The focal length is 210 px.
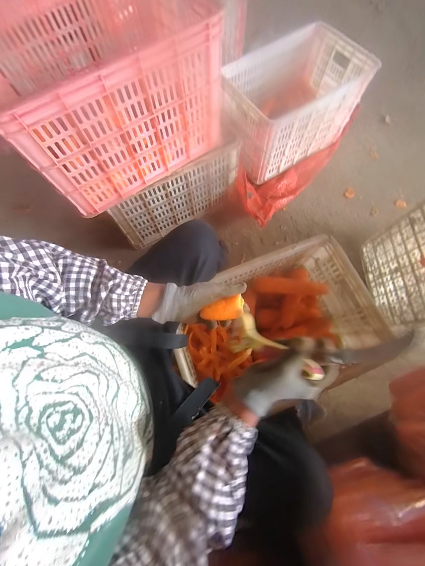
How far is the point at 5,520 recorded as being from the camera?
131 millimetres

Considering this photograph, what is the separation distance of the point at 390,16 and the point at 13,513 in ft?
7.232

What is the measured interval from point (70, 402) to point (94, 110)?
1.625ft

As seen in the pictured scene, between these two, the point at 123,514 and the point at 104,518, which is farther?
the point at 123,514

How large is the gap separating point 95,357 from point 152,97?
516 mm

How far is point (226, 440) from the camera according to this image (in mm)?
259

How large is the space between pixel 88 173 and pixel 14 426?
515 millimetres

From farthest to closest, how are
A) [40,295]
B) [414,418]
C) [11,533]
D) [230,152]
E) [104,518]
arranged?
[230,152] > [414,418] > [40,295] > [104,518] > [11,533]

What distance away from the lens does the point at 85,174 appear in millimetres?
494

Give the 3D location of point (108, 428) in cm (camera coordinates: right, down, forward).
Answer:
(-10.9, 15.3, 22.3)

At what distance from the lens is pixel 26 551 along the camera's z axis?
5.06 inches

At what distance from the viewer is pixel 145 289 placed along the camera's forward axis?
327 mm

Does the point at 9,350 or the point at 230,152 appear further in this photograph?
the point at 230,152

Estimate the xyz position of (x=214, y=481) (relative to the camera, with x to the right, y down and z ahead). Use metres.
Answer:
(0.002, 0.227, 0.243)

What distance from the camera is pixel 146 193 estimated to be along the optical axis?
2.137 ft

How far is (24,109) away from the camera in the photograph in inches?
13.61

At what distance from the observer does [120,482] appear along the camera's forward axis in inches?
7.87

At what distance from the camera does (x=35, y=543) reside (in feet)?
0.436

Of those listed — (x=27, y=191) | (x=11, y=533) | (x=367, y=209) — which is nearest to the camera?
(x=11, y=533)

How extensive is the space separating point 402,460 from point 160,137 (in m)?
0.869

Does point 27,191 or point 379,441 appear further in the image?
point 27,191

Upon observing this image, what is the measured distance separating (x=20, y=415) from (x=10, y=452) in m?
0.029

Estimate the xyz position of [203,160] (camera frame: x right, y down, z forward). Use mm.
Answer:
(-27, -377, 657)
